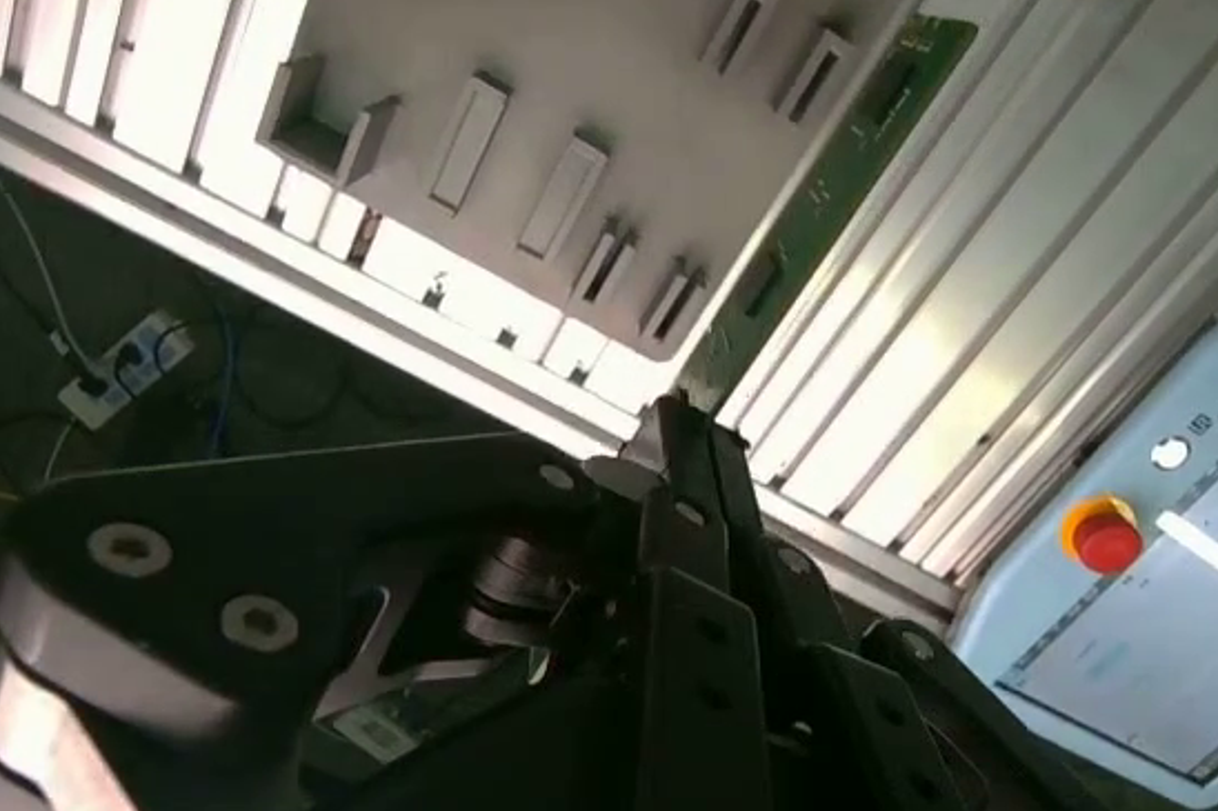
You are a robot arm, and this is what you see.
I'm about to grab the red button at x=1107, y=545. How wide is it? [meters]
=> 0.031 m.
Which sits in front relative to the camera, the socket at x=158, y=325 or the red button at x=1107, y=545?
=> The red button.
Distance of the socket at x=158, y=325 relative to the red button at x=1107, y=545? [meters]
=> 1.292 m.
